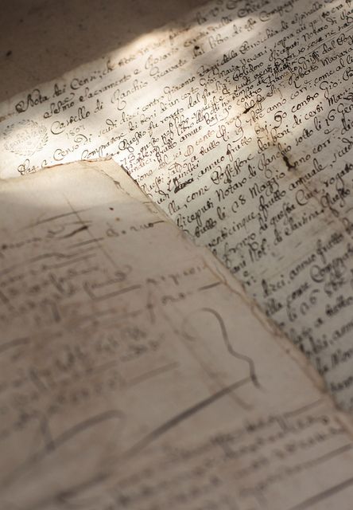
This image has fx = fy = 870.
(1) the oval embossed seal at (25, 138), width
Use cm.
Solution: Around 2.7 centimeters.
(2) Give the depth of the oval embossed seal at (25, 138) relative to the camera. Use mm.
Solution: Around 559 millimeters.
